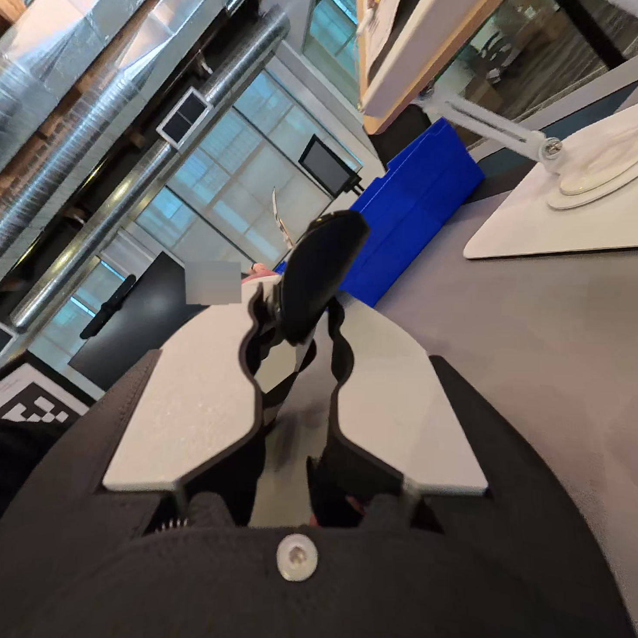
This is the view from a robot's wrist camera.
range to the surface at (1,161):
2.37m
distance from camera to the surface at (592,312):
0.20m
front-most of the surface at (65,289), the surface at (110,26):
The surface at (110,26)
